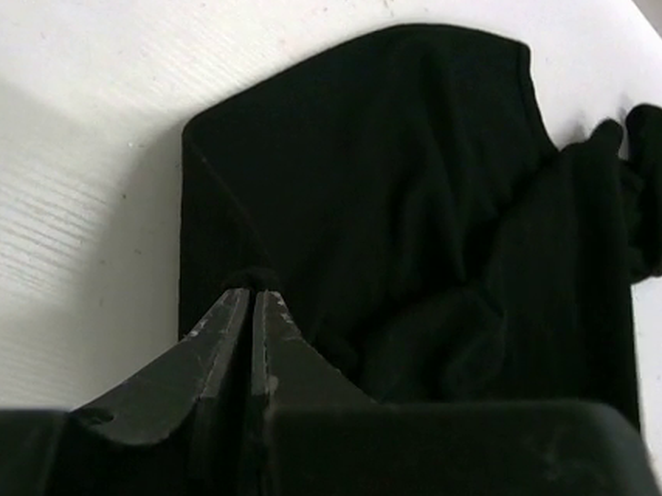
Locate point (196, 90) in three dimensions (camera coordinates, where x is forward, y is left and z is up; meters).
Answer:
(0.275, 0.063, 0.073)

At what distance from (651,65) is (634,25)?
0.144 ft

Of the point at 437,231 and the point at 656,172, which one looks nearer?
the point at 437,231

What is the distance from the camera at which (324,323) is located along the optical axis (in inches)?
11.99

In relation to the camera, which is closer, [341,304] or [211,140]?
[211,140]

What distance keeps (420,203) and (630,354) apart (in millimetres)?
224

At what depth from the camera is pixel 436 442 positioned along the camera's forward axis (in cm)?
3.3

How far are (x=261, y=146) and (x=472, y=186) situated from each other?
15.5 centimetres

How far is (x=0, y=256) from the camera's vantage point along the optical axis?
21.4cm

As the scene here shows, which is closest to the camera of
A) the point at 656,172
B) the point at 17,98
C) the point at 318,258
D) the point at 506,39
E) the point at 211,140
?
the point at 17,98

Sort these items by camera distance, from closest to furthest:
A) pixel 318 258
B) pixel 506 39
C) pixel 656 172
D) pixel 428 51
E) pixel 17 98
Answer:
pixel 17 98, pixel 318 258, pixel 428 51, pixel 506 39, pixel 656 172

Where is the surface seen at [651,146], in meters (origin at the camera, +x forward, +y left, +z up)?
(0.527, -0.265, 0.085)

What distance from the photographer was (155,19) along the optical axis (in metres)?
0.264

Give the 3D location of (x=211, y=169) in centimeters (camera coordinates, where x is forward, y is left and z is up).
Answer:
(26.8, 5.4, 3.5)

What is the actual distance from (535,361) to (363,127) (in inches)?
7.94

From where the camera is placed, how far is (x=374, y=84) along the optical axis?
1.124ft

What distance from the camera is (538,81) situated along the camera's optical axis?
18.36 inches

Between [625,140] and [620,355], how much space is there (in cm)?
19.1

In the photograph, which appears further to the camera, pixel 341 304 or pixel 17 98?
pixel 341 304

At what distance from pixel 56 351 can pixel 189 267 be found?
6.5 cm

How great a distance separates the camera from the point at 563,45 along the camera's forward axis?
49.5cm

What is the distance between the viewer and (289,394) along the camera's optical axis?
82mm

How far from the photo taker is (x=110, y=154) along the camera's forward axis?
246 mm
